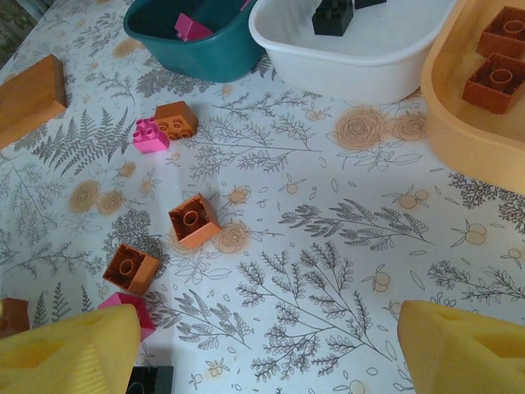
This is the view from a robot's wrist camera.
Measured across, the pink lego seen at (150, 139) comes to 31 mm.
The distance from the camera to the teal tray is 310 mm.
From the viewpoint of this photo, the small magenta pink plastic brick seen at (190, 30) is 364 mm away.
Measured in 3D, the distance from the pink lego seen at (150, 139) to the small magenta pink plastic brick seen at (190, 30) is 143 mm.
